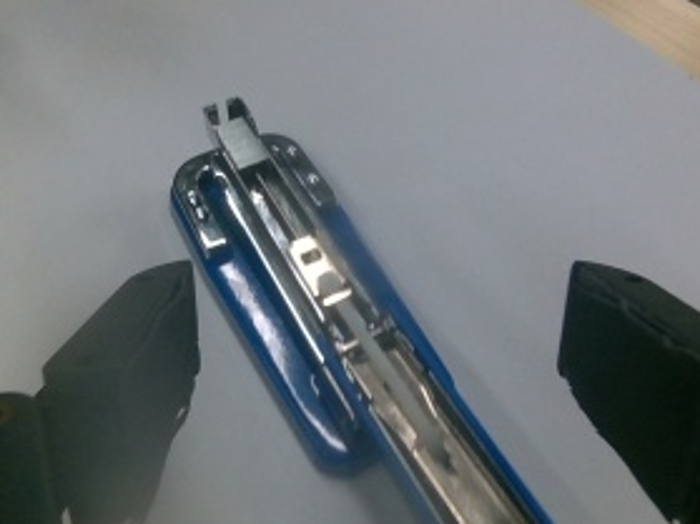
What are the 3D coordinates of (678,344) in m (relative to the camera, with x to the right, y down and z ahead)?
(0.043, 0.011, 0.073)

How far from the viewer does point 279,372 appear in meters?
0.169

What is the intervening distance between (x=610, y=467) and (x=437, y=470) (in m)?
0.068

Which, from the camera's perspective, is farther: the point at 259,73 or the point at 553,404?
the point at 259,73

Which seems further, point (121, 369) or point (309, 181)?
point (309, 181)

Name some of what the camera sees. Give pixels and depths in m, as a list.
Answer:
- stapler (327, 324): 0.157 m

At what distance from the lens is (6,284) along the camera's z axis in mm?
195

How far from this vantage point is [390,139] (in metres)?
0.247

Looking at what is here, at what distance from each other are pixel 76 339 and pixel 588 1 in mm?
385

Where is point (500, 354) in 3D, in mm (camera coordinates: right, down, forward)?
(51, 31, 187)

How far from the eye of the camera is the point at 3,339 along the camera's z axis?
182mm

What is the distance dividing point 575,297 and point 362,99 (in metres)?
0.193

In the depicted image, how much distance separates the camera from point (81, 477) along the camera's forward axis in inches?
2.53

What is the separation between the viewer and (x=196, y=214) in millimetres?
197

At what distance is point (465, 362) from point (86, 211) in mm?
158

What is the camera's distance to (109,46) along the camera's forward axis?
0.924 feet

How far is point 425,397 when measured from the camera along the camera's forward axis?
0.467 ft

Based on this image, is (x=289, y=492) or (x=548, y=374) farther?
(x=548, y=374)
